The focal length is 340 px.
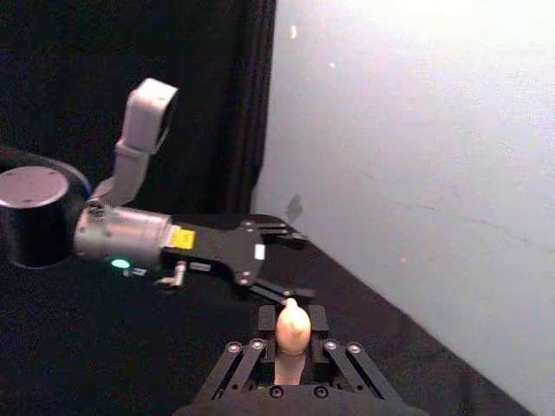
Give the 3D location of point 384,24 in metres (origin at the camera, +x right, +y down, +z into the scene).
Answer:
(0.181, -0.305, 0.562)

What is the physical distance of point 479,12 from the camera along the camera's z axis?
42.5 centimetres

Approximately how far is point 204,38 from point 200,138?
0.814ft

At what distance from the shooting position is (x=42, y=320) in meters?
0.392

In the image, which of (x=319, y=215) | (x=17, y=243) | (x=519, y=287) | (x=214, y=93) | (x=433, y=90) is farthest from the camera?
(x=214, y=93)

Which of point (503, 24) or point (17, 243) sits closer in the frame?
point (17, 243)

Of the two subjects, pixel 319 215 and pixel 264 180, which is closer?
pixel 319 215

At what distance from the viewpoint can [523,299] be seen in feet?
1.271

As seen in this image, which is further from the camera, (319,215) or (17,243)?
(319,215)

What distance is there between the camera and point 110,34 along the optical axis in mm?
758

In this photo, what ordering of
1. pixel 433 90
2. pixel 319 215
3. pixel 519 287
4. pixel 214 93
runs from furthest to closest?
1. pixel 214 93
2. pixel 319 215
3. pixel 433 90
4. pixel 519 287

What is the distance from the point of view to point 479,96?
0.427m

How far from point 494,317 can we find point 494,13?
371 millimetres

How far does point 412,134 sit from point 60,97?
2.422 feet

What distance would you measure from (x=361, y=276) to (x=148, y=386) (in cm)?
40.8

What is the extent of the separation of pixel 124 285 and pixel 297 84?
0.574 m

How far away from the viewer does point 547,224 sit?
14.37 inches

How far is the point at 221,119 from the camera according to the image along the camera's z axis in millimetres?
934

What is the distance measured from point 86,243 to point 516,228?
17.98 inches

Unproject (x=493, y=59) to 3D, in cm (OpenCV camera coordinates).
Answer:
(26.5, -18.1, 41.1)

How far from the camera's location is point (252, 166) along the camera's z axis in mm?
965

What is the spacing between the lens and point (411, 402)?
1.176 ft

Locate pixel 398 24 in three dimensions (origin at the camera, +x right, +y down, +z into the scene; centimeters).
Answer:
(19.5, -29.1, 53.7)
